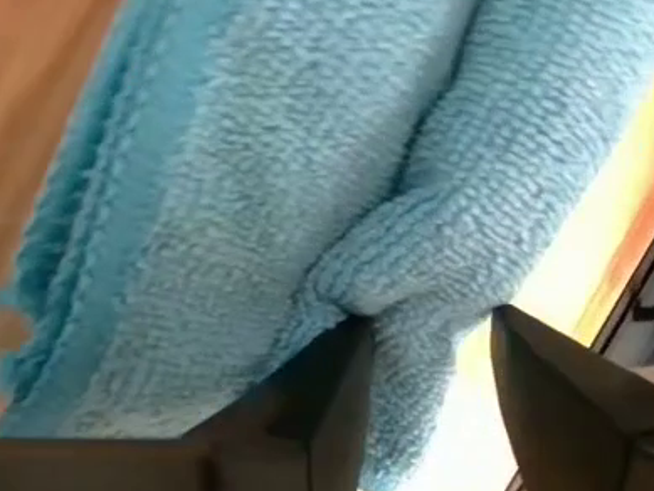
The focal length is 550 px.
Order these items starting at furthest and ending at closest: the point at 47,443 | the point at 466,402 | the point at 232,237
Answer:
the point at 466,402
the point at 232,237
the point at 47,443

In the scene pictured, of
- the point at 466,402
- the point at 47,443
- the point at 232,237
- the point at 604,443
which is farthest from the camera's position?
the point at 466,402

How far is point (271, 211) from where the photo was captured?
8.2cm

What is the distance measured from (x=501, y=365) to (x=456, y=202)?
3.0 cm

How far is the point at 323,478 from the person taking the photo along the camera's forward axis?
0.212 ft

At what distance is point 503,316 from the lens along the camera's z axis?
0.10 m

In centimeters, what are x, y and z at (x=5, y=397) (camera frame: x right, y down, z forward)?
(-4.5, 2.2, 8.1)

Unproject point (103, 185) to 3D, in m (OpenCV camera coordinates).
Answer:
(-0.027, -0.007, 0.069)

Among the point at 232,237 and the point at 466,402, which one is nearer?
the point at 232,237

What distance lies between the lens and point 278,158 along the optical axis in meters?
0.08

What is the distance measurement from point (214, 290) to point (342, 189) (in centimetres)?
2.5

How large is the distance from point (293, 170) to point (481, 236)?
1.34 inches

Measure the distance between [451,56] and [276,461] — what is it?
69 mm

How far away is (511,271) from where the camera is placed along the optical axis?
0.10 m

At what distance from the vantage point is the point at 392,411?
103 millimetres

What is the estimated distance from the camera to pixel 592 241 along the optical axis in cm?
14.6

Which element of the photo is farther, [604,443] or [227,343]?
[227,343]

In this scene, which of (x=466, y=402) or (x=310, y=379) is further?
(x=466, y=402)

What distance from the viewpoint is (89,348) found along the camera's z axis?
3.09 inches

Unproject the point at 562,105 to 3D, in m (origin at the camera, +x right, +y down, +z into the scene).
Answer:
(0.039, -0.023, 0.087)

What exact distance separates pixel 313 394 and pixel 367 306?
2.6 centimetres

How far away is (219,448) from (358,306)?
5.8 centimetres

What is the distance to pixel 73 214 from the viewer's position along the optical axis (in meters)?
0.07
